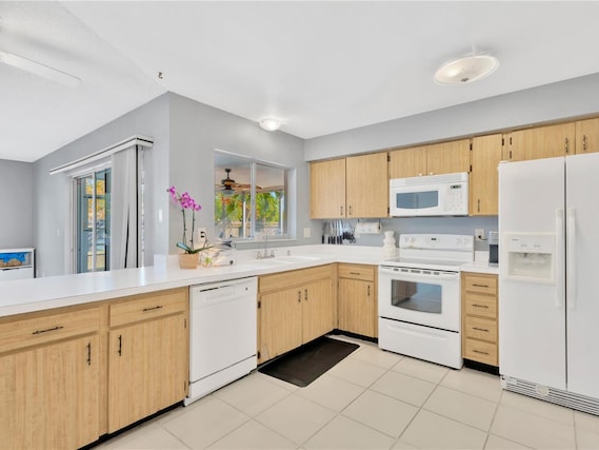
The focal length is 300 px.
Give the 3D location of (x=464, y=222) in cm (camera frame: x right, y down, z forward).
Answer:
(179, -2, 319)

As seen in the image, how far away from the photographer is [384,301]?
303 centimetres

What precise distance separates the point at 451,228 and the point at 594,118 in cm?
145

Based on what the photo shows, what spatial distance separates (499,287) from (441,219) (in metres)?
1.14

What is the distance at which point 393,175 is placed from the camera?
3443 millimetres

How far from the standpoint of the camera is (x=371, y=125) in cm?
355

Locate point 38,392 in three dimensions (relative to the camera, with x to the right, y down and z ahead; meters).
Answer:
(-1.25, 0.80, 1.45)

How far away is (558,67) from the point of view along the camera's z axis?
221 centimetres

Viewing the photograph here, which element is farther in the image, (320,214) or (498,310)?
(320,214)

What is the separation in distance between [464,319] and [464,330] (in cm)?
9

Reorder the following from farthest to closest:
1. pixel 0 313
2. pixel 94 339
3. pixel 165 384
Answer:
1. pixel 165 384
2. pixel 94 339
3. pixel 0 313

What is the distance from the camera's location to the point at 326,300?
10.8 feet

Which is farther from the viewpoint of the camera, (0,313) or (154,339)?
(154,339)

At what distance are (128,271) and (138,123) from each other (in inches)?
61.9

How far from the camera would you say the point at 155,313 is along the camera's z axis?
189 cm

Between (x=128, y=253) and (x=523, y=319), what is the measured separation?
337 centimetres

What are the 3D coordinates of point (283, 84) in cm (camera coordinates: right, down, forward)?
(-13, -118, 253)

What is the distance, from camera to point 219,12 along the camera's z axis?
1.67 metres

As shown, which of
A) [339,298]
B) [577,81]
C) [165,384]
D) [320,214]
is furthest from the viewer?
[320,214]

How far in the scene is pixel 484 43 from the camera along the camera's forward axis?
1.93 m

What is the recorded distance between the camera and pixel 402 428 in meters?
1.85

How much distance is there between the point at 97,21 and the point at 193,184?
1339 mm

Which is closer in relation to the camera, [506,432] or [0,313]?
[0,313]
